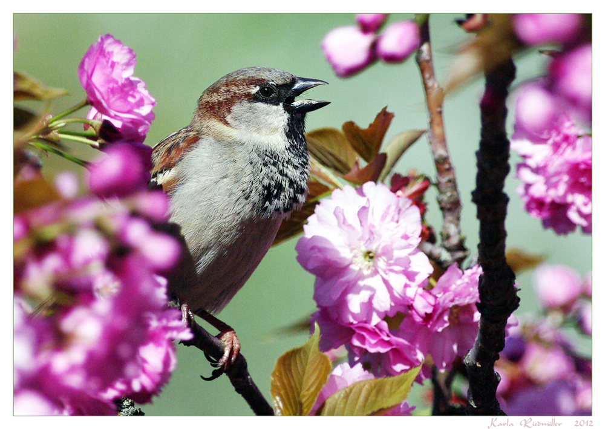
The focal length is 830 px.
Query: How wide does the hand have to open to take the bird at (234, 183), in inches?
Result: 2.0
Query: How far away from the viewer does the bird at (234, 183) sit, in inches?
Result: 10.4
